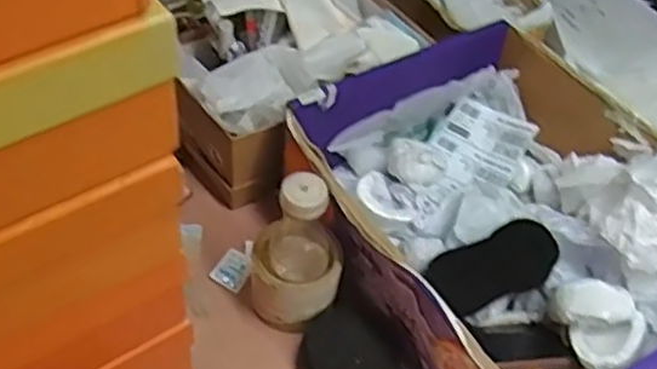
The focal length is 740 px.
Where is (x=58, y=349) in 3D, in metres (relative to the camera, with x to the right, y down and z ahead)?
(-0.175, 0.107, 0.464)

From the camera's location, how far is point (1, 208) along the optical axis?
1.166 feet

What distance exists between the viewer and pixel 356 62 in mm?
823

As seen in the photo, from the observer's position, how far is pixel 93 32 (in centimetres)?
32.9

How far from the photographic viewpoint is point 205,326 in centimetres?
74.1

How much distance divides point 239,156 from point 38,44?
495 mm

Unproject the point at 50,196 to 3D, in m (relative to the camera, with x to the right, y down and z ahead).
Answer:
(-0.142, 0.006, 0.370)

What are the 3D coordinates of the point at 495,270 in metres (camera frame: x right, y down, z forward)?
(0.160, 0.084, 0.720)

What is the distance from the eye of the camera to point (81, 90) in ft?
1.105

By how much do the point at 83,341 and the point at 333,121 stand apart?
1.317 ft

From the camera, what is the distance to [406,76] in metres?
0.816

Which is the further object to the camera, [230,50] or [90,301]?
[230,50]

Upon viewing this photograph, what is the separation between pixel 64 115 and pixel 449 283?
1.513 feet

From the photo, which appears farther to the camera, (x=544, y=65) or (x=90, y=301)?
(x=544, y=65)

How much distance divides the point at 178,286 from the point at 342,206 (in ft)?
0.727

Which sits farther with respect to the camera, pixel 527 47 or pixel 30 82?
pixel 527 47

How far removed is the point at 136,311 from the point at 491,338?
1.288ft

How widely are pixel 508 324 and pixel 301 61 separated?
0.347 m

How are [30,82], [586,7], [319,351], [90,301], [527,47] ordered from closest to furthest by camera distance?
[30,82], [90,301], [319,351], [527,47], [586,7]

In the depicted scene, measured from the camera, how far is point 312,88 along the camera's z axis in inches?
30.74

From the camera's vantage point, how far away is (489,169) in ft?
2.841

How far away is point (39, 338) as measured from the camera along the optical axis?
44.1cm

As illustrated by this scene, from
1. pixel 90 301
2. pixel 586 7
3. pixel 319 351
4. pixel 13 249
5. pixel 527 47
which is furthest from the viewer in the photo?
pixel 586 7
